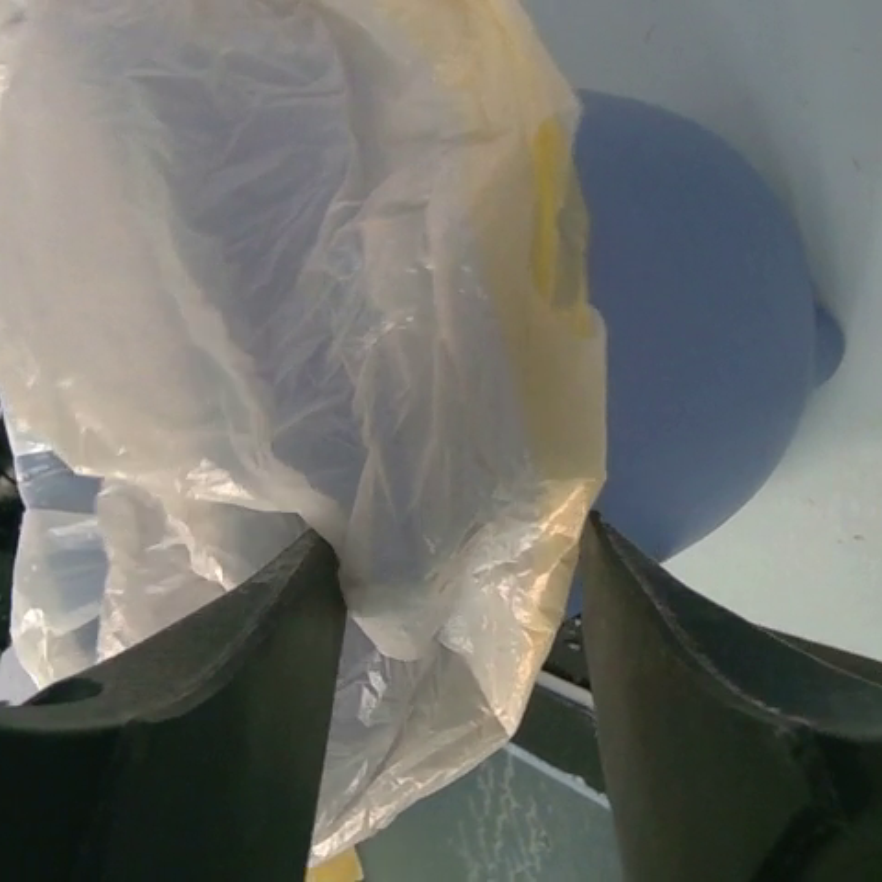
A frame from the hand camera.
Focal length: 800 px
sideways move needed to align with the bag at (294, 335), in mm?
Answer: left: 30 mm
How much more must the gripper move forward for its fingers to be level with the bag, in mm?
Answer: 25 mm
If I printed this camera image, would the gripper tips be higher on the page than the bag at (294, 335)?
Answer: no
